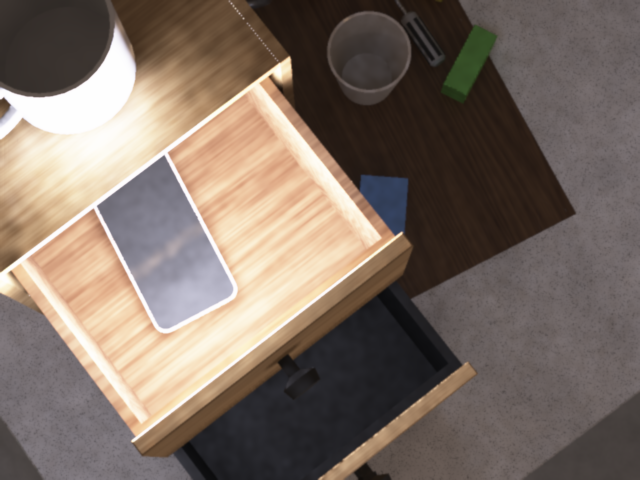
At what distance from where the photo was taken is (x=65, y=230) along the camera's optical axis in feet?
3.64

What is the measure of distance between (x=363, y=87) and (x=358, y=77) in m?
0.01

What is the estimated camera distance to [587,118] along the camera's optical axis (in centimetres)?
162.7

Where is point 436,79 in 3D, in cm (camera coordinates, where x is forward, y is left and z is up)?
(163.4, -13.2, 18.1)

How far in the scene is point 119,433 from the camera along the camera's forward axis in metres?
1.58

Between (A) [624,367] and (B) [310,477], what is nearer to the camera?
(B) [310,477]

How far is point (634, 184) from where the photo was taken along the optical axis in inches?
63.58

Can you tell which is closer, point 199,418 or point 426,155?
point 199,418

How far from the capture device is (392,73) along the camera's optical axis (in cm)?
162.5

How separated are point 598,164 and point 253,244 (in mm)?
633

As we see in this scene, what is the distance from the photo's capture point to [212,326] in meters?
1.10

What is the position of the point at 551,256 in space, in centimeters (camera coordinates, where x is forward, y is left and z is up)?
(160.3, -25.7, -1.8)

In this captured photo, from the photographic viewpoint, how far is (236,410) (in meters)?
1.25

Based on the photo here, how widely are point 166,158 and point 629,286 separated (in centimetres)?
68.0

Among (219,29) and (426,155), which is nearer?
(219,29)

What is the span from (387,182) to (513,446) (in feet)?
1.04

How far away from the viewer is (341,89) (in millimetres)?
1633
